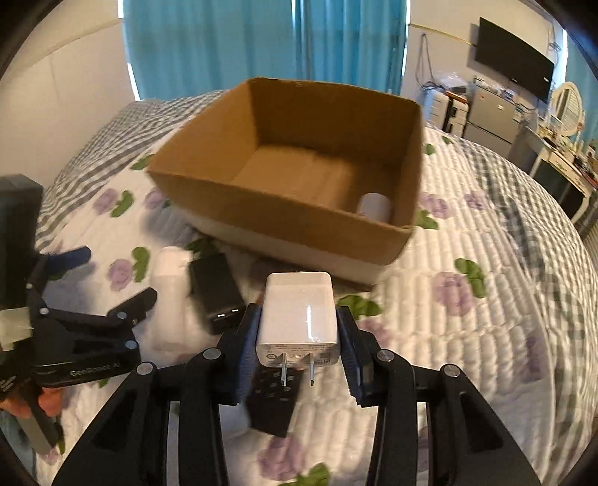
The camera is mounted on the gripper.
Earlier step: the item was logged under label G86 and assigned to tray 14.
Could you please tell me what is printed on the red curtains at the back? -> The curtains at the back are blue rather than red, and no print is plain to see on them.
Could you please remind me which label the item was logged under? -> Label G86
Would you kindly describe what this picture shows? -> A black gripper holds a white plug adapter over a floral quilt, with an open cardboard box, some dark objects and another black gripper nearby, and blue curtains and furniture behind.
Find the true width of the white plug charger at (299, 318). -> approximately 3.6 cm
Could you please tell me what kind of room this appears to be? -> A bedroom
